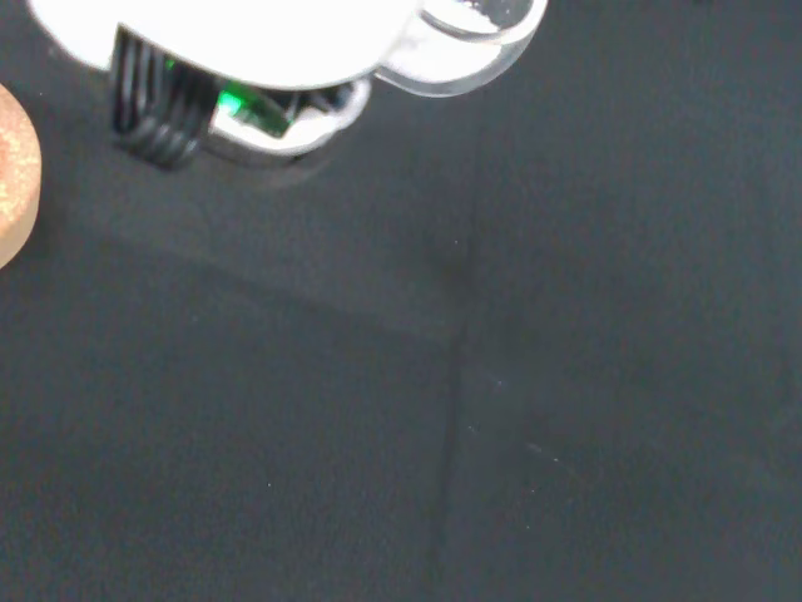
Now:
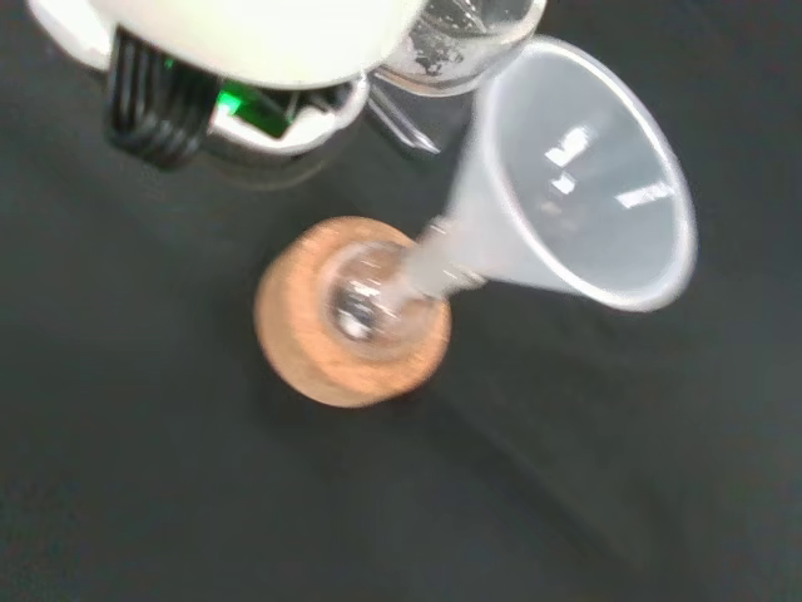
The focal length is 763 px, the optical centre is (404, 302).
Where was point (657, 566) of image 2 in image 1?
[448, 334]
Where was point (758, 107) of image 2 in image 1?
out of view
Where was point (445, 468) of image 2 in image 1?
[125, 322]
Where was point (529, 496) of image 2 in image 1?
[257, 315]
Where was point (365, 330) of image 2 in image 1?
out of view
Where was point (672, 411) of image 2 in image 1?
[429, 163]
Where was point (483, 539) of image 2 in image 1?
[203, 383]
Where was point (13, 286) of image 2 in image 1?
out of view
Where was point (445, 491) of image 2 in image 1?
[133, 347]
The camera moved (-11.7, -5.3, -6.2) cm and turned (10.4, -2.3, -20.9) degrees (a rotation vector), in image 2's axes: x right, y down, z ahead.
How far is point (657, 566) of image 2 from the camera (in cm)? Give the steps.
Same point in image 1: (448, 334)
Lens distortion: small
Without the rotation = (448, 334) rotated by (-10.4, 2.3, 20.9) degrees = (439, 492)
Disparity in x = 439 - 657 = -218 px
Pixels from centre = 439 - 404 = 35 px
Depth = (focal length * move right - pixels from centre * move ahead) / disparity = (763 * (-11.7) - 35 * (-6.2)) / (-218) = (-8927.1 - (-217)) / (-218) = -8710.1 / (-218) = 40.0 cm
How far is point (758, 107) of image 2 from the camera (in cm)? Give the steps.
Same point in image 1: out of view, so can't triangulate
Estimated depth ~ 60.5 cm
